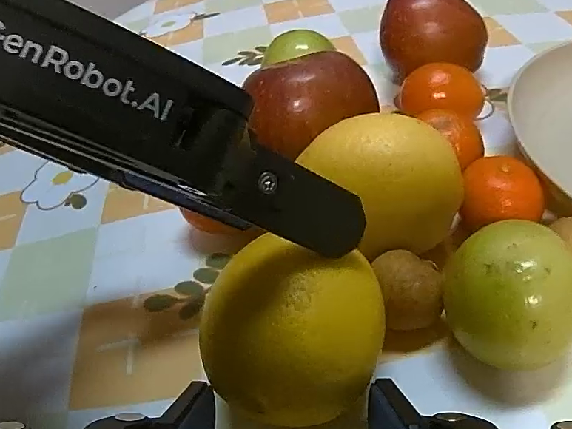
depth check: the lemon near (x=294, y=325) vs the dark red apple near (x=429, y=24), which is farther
Depth comparison of the lemon near (x=294, y=325) and the dark red apple near (x=429, y=24): the farther is the dark red apple.
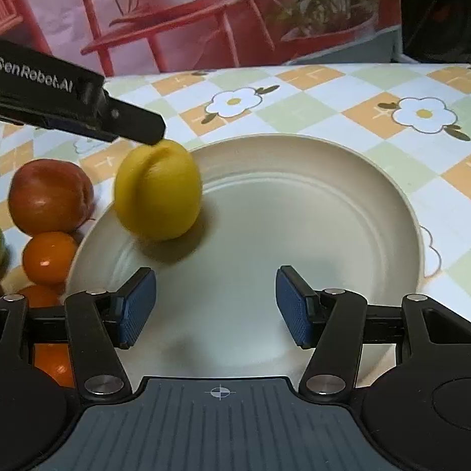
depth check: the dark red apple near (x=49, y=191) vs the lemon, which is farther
Depth comparison of the dark red apple near (x=49, y=191) and the lemon: the farther is the dark red apple.
